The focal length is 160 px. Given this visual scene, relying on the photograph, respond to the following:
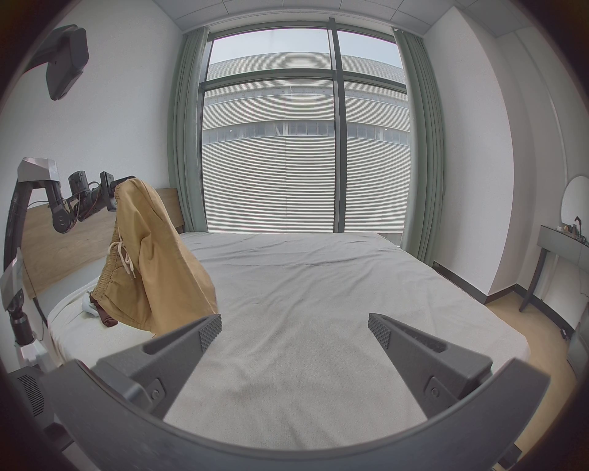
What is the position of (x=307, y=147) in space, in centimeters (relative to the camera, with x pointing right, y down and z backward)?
(13.2, -86.8, -142.6)

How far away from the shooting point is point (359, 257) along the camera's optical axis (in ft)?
2.986

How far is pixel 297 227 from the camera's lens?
5.338ft

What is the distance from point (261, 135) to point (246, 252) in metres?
1.151

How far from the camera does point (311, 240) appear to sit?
123.9cm

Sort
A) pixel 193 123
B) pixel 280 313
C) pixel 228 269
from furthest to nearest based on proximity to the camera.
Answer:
pixel 193 123 > pixel 228 269 > pixel 280 313

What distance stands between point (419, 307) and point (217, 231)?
1.761 metres

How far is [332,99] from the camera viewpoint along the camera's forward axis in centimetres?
129.5

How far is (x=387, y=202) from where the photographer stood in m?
1.437

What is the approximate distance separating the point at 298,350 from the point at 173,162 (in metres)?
1.865

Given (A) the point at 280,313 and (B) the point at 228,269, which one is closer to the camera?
(A) the point at 280,313

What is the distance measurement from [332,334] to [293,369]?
0.151 m

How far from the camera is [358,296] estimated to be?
22.13 inches

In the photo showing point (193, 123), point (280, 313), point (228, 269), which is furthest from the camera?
point (193, 123)

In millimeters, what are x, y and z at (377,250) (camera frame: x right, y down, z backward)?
(572, 102, -1010)

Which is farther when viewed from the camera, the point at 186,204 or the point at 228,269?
the point at 186,204

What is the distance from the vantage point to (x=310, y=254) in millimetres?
964

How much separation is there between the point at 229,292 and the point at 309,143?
57.48 inches

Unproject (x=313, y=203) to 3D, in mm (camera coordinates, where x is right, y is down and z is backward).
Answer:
(191, -328, -1573)

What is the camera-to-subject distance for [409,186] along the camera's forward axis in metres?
1.339

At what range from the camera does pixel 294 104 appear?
1308mm

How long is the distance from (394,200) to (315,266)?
1211mm
